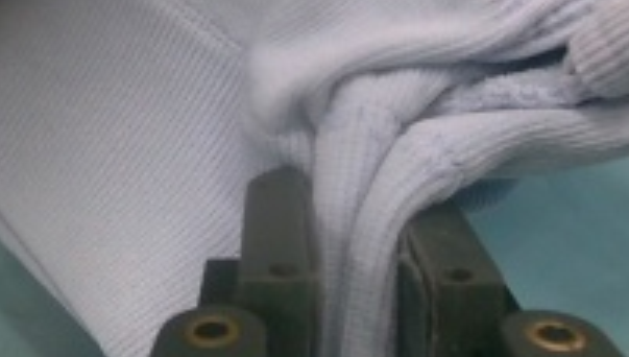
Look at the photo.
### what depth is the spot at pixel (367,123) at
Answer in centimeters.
Approximately 9 centimeters.

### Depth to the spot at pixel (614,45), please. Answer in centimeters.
I'd say 8 centimeters.

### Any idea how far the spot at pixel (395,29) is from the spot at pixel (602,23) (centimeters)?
3 centimeters or so.

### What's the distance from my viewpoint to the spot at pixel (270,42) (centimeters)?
10 centimeters.

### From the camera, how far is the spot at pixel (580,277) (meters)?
That's 0.18 meters.

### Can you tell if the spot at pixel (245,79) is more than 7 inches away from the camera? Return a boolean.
false

